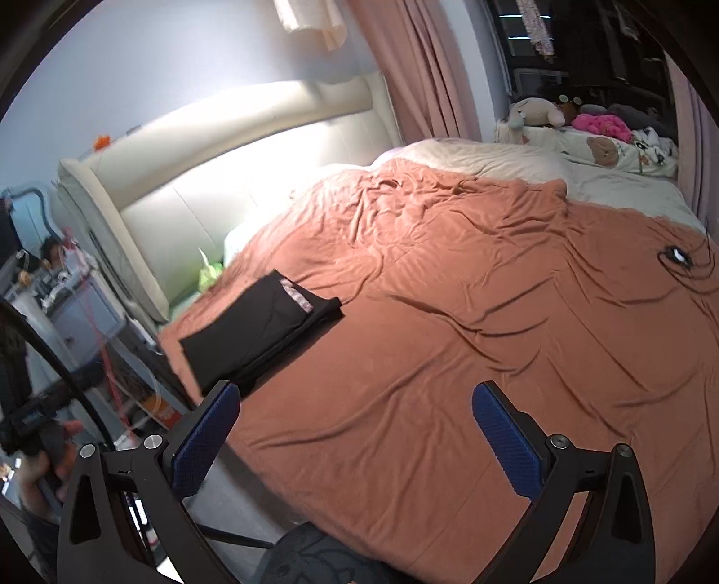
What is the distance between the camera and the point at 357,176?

From the viewpoint of this photo, the point at 357,176 is 119.3cm away.

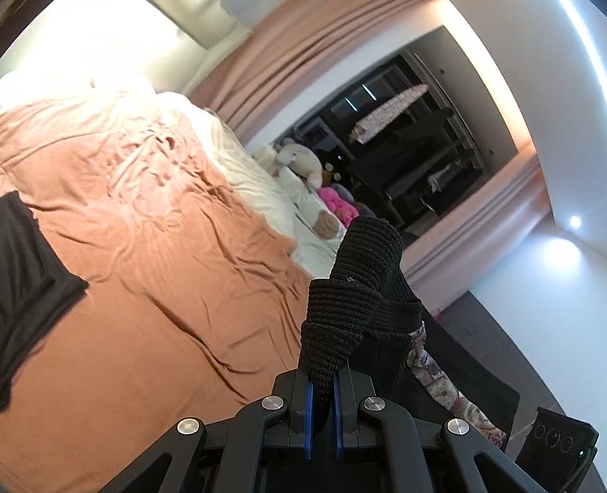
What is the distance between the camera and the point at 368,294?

From the viewpoint of this photo, the point at 368,294 is 11.2cm away.

